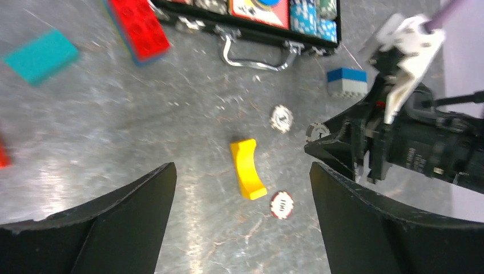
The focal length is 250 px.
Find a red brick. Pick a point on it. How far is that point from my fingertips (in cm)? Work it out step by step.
Where the fingertips would meet: at (242, 168), depth ≈ 14.9 cm
Red brick: at (139, 25), depth ≈ 23.4 cm
Forward = object depth - fingertip depth = 23.4 - 14.9 = 8.5 cm
Right of the fingertips ≈ -9.9 cm
Down from the fingertips ≈ -12.5 cm
Total distance = √(forward² + right² + down²) = √(8.5² + (-9.9)² + (-12.5)²) = 18.1 cm
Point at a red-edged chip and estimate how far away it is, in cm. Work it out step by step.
Position in the image: (282, 204)
Edge pixels: (281, 190), (281, 218)
Apparent size = 218 - 190 = 28 px
Real size ≈ 4.1 cm
Depth = focal length × real size / apparent size = 250 × 4.1 / 28 = 36.6 cm
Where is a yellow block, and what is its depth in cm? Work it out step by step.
Position in the image: (247, 169)
Edge pixels: (242, 140), (255, 199)
Apparent size = √((255 - 242)² + (199 - 140)²) = 60 px
Real size ≈ 7.8 cm
Depth = focal length × real size / apparent size = 250 × 7.8 / 60 = 32.5 cm
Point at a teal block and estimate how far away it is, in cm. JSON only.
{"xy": [40, 56], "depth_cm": 21.6}
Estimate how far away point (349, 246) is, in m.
0.095
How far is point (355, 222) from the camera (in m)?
0.089
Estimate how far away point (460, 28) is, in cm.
63.8
